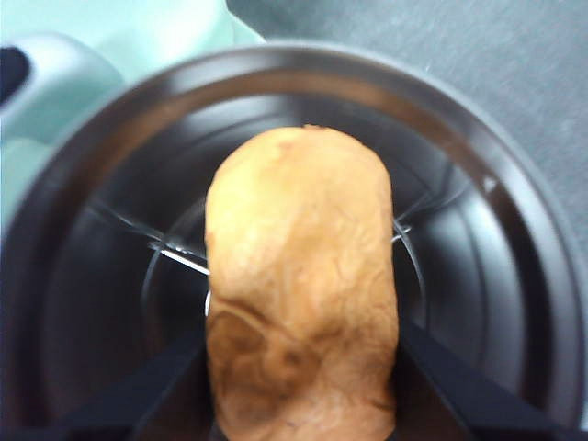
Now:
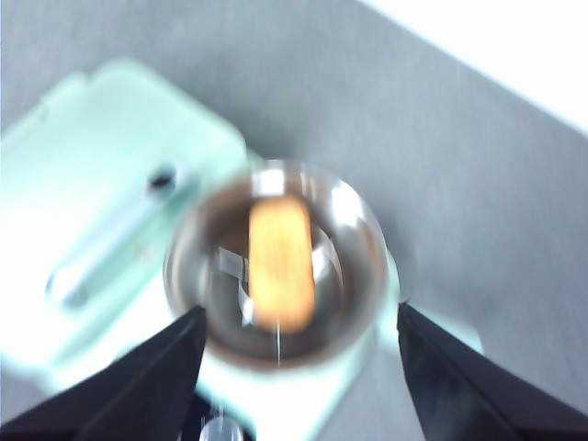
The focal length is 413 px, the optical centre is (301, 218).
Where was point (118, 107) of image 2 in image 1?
out of view
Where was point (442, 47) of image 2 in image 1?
out of view
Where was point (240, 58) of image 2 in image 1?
out of view
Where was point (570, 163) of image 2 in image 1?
out of view
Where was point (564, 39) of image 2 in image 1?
out of view
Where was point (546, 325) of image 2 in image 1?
out of view
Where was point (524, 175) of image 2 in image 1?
out of view
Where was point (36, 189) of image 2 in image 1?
out of view
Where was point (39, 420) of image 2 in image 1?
on the gripper
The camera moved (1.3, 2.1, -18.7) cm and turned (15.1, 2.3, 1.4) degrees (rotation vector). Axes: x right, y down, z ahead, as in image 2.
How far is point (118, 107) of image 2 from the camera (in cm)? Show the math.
Match in image 1: out of view, so can't triangulate
Depth ≈ 36.4 cm
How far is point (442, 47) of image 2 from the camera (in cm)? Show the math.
Match in image 1: out of view, so can't triangulate
Depth ≈ 54.3 cm
